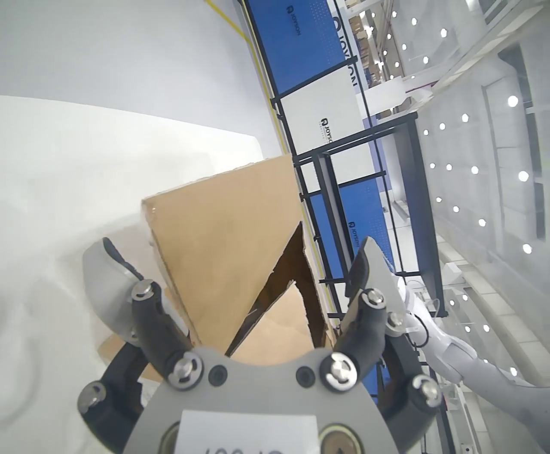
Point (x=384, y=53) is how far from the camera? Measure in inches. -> 156.6 in.
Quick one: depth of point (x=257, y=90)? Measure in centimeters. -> 252.5 cm.
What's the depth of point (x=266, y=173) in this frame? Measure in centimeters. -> 23.7 cm.
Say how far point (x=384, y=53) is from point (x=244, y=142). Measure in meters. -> 5.440 m.
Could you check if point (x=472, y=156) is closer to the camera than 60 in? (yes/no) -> No.
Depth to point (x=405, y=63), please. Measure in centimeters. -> 390.3 cm.
